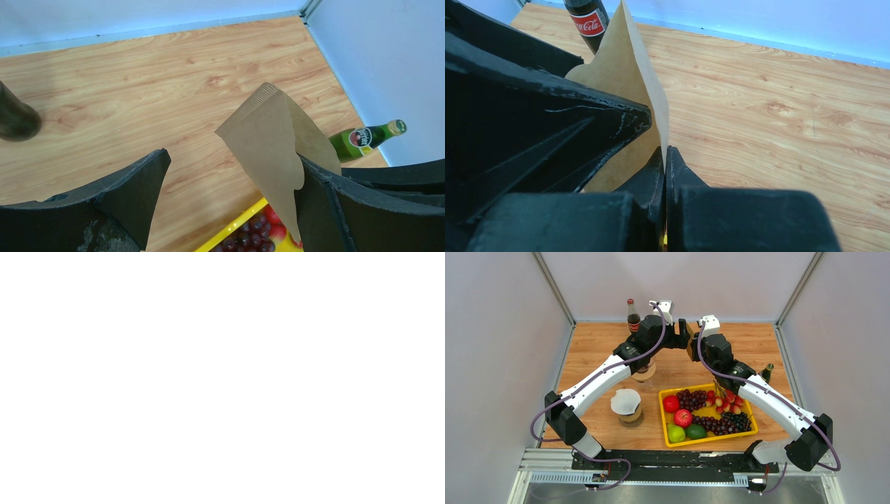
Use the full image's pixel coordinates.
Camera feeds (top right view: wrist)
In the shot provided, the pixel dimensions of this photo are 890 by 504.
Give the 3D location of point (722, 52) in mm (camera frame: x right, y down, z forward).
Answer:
(128, -171, 530)

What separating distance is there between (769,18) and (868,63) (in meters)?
0.229

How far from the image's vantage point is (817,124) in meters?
0.438

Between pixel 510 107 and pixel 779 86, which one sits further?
pixel 779 86

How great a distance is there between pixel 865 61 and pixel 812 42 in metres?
0.112

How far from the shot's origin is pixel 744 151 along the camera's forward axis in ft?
1.415

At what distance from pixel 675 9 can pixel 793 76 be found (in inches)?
12.53

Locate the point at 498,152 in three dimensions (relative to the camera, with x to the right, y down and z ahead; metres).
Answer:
(-0.053, 0.008, 0.071)

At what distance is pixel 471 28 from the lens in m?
0.119

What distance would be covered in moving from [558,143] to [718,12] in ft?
1.789

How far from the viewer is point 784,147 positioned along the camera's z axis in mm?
427

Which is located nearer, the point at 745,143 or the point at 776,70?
the point at 745,143

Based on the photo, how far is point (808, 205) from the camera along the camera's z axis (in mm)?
33

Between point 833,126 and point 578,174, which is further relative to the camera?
point 833,126

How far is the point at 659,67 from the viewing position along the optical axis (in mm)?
529

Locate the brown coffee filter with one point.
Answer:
(623, 87)

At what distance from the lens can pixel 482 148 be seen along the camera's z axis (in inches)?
2.63

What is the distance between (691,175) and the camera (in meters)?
0.094
